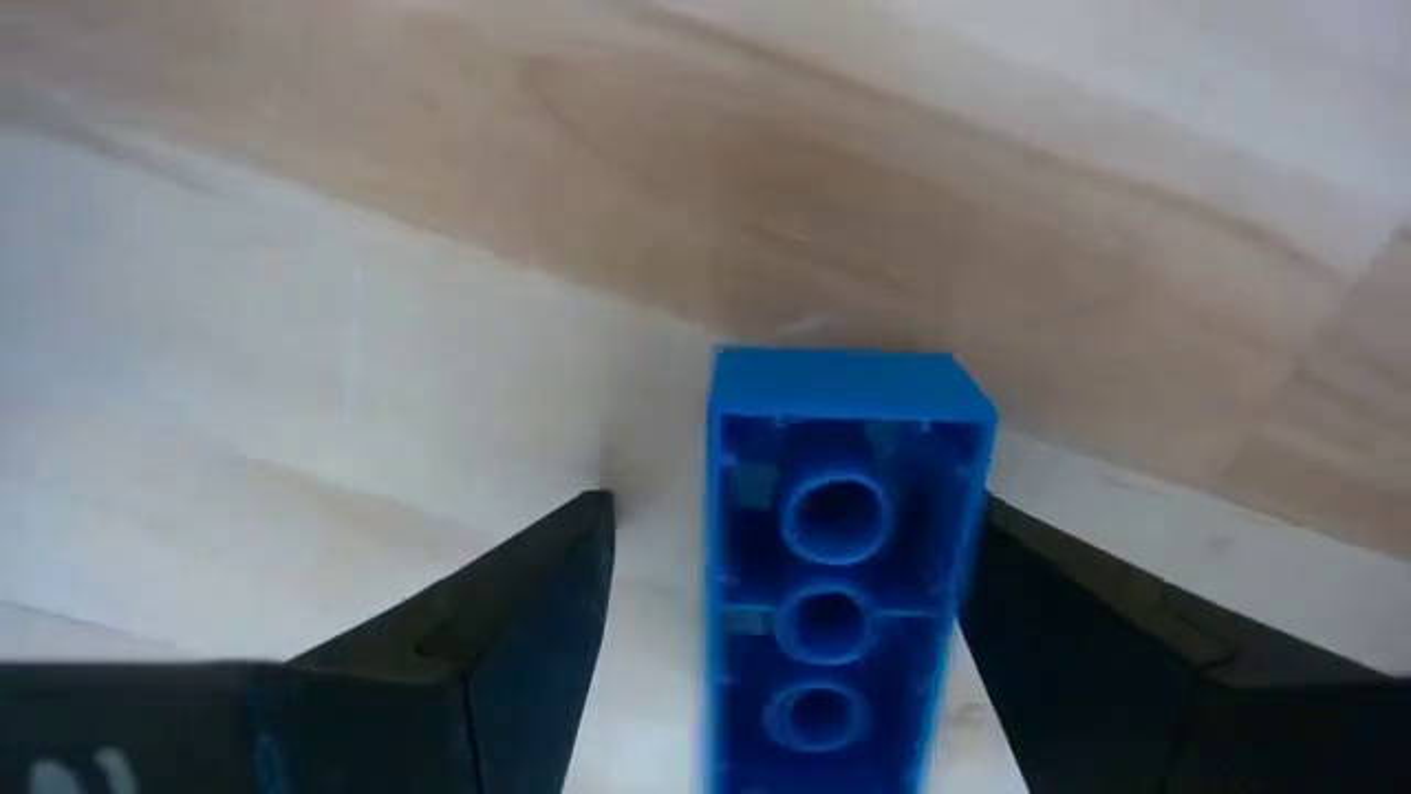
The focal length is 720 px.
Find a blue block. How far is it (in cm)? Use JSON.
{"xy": [849, 428], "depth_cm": 8.6}
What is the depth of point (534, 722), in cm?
7.5
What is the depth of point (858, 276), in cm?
9.9
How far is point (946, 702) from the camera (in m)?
0.131
